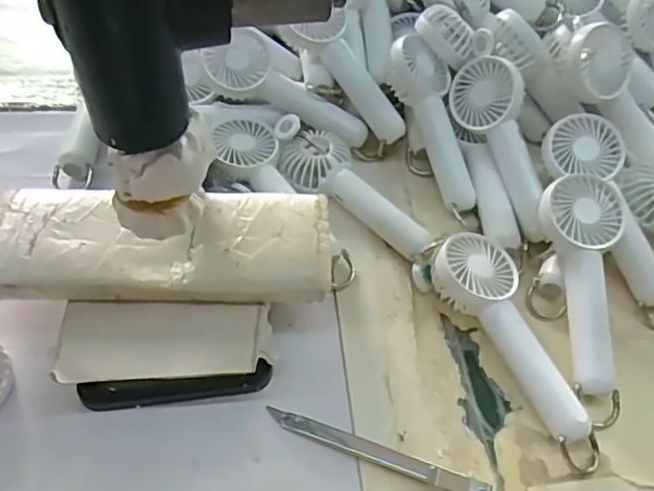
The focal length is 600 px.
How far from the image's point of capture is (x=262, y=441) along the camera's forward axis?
0.359 metres

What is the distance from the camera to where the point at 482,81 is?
472mm

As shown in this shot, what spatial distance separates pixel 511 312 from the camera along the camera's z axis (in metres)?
0.390

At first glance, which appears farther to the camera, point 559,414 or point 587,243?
point 587,243

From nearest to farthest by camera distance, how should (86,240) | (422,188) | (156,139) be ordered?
(156,139) → (86,240) → (422,188)

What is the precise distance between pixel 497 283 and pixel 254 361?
171 mm

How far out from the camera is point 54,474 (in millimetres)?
344

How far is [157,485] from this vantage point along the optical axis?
34.5 cm

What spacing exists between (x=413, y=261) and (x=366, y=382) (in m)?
0.095

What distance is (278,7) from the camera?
0.261 meters

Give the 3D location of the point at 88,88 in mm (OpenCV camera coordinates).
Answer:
(-101, -66, 253)

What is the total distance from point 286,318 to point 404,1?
1.095 feet

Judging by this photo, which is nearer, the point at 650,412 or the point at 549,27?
the point at 650,412

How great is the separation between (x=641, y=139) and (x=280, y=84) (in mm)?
301

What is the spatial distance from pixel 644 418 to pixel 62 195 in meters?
0.405

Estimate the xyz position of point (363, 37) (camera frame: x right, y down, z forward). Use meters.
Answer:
(0.032, -0.183, 0.525)

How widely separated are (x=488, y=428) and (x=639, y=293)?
0.159 metres

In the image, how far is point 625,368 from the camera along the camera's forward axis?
40.6 cm

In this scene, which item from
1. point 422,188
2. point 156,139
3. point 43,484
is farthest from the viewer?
point 422,188

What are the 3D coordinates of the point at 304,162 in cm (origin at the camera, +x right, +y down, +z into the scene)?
(-1.8, -6.6, 47.4)

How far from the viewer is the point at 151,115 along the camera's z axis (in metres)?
0.270

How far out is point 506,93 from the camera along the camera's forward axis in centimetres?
45.8
